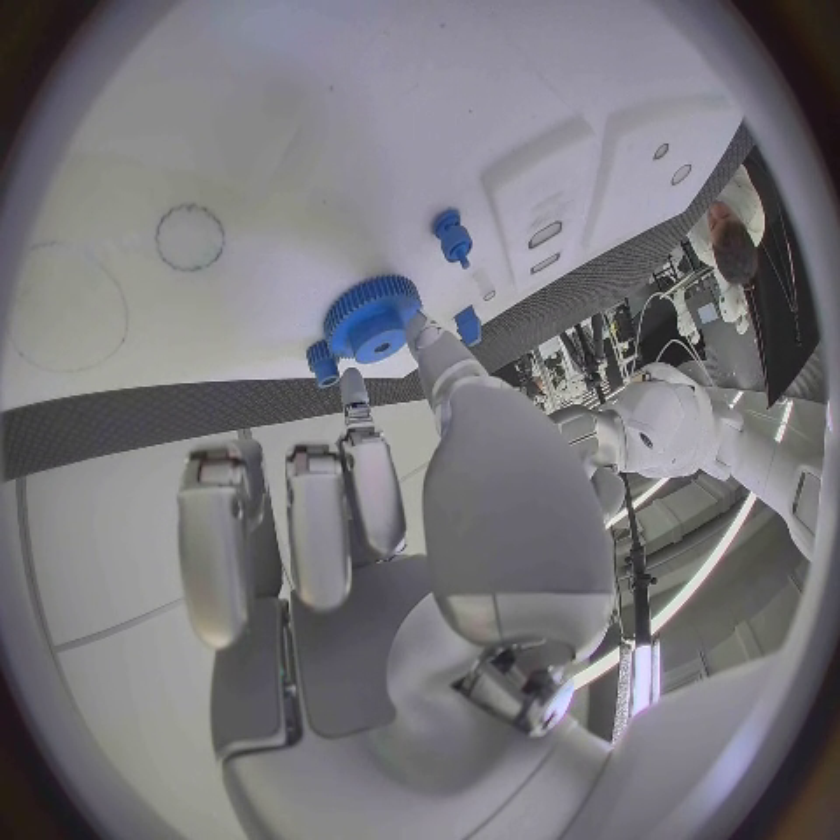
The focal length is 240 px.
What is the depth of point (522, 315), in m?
0.285
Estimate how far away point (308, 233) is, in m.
0.073
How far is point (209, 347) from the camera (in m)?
0.094
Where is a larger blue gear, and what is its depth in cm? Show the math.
Location: (368, 322)
Opposite edges: (328, 342), (419, 297)
Size in pixels = √((419 − 328)² + (342 − 297)²) = 102 px
True size ≈ 5.6 cm
Distance = focal length × true size / size in pixels = 240 × 5.6 / 102 = 13.2 cm
